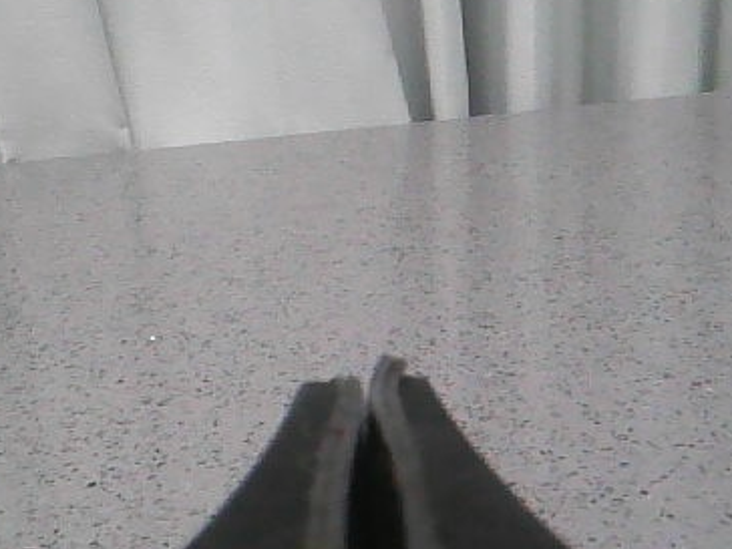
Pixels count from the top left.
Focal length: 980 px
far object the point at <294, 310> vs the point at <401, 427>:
the point at <294, 310>
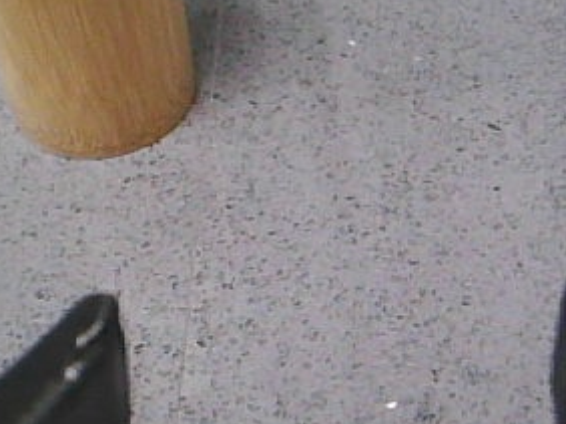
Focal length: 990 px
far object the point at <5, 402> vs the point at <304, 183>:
the point at <304, 183>
